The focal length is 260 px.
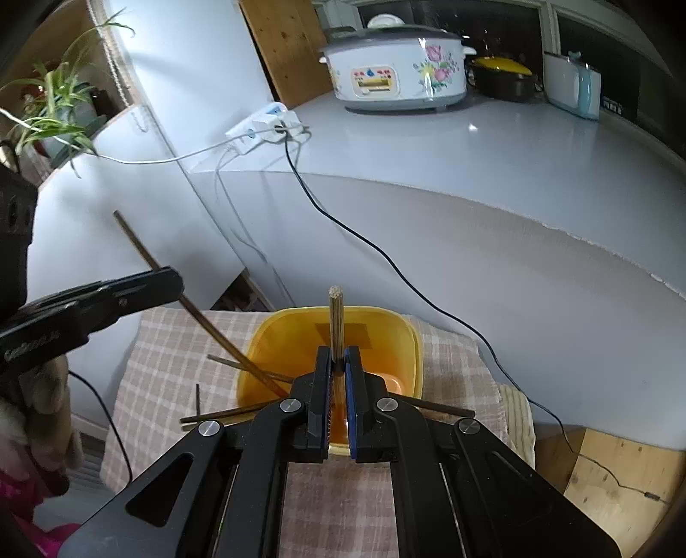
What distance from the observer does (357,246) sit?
1.159ft

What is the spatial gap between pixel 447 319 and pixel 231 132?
456 mm

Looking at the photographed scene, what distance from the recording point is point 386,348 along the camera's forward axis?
247mm

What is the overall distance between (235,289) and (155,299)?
2.138ft

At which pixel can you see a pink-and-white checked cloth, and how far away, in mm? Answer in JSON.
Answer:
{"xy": [172, 352], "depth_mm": 404}

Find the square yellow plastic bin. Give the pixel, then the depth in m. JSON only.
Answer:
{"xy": [412, 344], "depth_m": 0.193}

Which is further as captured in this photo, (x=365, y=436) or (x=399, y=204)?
(x=399, y=204)

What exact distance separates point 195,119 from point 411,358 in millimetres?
588

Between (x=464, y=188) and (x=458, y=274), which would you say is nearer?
(x=464, y=188)

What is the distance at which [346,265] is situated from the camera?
408mm

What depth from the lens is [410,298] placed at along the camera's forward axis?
1.218ft

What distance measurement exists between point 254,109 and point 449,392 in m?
0.703

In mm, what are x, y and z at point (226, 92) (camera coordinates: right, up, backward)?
(-255, 437, -443)

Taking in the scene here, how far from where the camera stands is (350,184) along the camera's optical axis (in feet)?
0.886

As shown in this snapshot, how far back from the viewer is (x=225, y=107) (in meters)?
0.462

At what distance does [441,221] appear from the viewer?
23.7 centimetres

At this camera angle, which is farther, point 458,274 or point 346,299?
point 346,299

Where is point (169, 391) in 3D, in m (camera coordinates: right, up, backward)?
(-0.289, -0.182, -0.357)

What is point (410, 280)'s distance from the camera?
0.332 metres
